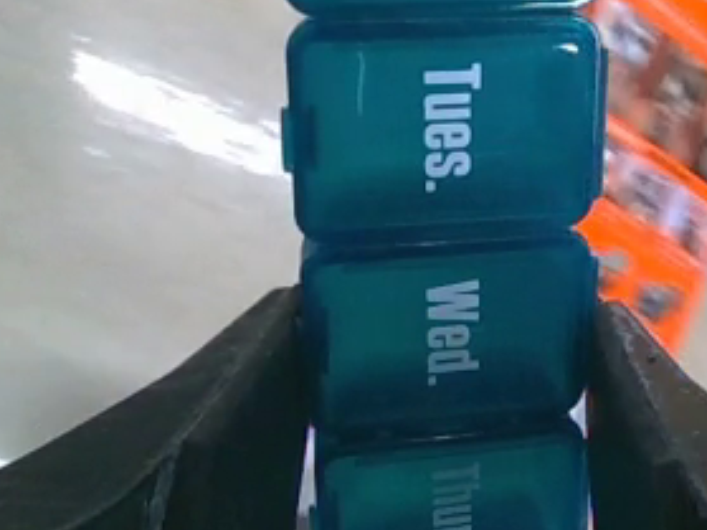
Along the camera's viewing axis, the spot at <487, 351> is thirteen centimetres out.
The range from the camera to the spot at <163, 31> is thirty-one centimetres.
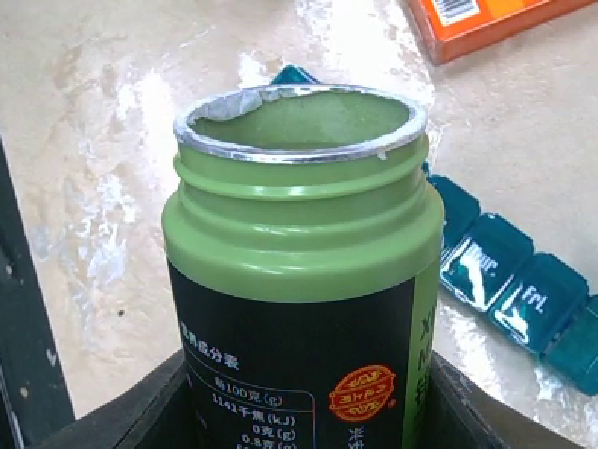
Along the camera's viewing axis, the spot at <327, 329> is nine centimetres out.
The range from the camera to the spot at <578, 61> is thirty centimetres.
